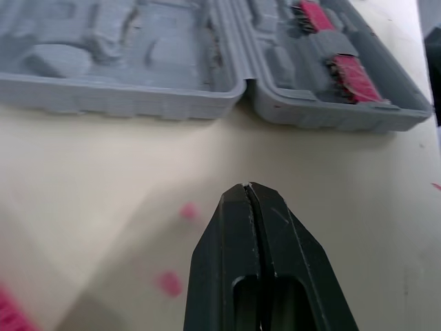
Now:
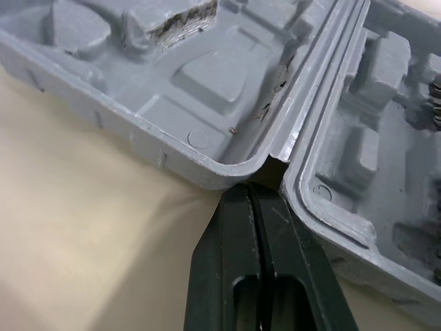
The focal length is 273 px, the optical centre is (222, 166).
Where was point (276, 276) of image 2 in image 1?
on the gripper
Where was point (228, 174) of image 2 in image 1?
moved
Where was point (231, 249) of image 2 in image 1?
on the gripper
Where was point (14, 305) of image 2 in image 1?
out of view
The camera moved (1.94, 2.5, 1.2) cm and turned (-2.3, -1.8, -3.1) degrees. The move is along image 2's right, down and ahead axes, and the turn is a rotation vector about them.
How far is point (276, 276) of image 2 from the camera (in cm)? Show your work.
In image 1: it moves with the camera, so can't triangulate
Estimated depth ≈ 5.5 cm
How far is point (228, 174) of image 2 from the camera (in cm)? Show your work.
In image 1: it moved, so can't triangulate
Estimated depth ≈ 7.8 cm
